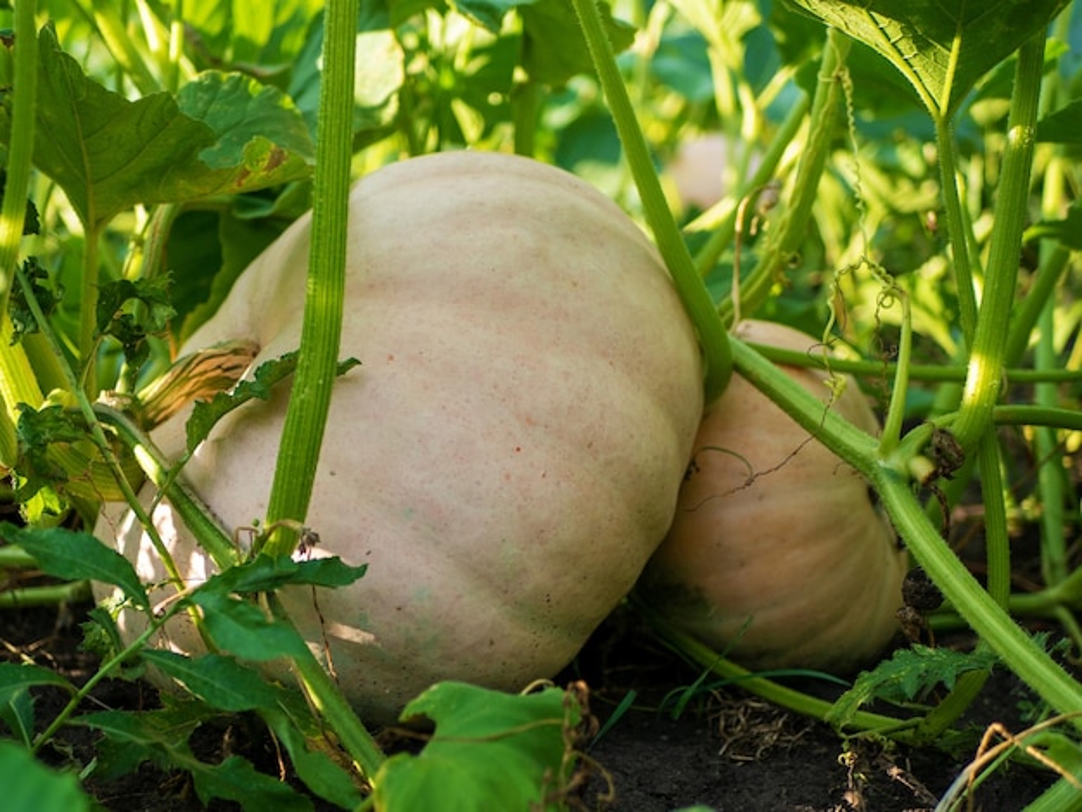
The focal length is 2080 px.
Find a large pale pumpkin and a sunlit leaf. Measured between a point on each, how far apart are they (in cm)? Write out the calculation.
Large pale pumpkin: pixel (462, 427), depth: about 113.4 cm
Sunlit leaf: pixel (908, 678), depth: about 105.0 cm
Offset in the image plane: about 26.1 cm
Depth offset = 113.4 - 105.0 = 8.4 cm
Total distance = sqrt(offset in the image plane^2 + depth offset^2) = sqrt(26.1^2 + 8.4^2) = 27.4 cm
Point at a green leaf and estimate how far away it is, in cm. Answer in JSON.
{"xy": [244, 394], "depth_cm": 109.2}
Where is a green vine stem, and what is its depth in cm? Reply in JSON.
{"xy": [1003, 253], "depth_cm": 112.6}
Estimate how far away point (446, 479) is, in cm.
112.3
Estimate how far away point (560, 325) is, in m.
1.18
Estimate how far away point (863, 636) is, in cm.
133.9
